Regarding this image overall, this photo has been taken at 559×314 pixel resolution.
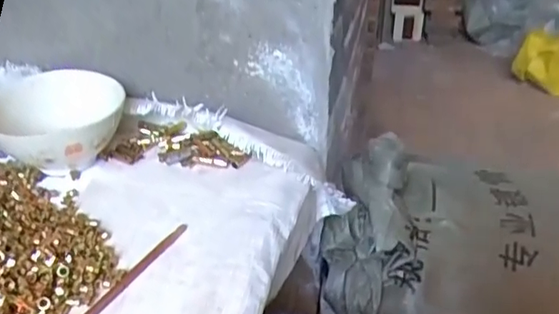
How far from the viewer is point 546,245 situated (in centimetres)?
80.3

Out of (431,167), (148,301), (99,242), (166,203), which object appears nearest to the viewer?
(148,301)

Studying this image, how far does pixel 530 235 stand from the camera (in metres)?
0.81

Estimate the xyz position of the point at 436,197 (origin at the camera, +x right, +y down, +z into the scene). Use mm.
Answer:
(247, 64, 855)

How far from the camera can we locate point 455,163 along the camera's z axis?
39.12 inches

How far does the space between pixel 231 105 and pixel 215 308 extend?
11.11 inches

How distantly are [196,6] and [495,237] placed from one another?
0.55 m

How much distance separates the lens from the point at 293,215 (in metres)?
0.54

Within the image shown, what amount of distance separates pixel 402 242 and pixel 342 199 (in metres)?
0.22

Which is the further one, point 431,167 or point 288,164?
point 431,167

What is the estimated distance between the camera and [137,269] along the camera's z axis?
1.549 ft

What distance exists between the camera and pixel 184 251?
1.592 feet

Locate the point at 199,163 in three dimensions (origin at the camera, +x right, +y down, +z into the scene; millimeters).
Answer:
(-89, 7, 599)

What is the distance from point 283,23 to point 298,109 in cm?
10.8

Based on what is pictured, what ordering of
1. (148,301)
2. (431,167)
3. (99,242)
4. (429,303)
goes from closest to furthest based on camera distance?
(148,301) → (99,242) → (429,303) → (431,167)

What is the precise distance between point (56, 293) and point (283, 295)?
40.2cm

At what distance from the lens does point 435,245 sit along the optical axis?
0.78 m

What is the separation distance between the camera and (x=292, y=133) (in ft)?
2.12

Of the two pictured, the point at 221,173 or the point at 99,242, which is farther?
the point at 221,173

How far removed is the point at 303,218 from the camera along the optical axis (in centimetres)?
59.4

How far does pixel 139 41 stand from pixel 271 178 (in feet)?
0.73

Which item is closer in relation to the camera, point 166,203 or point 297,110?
point 166,203

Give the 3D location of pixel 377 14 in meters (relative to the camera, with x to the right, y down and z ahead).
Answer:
(0.344, -0.499, 1.920)
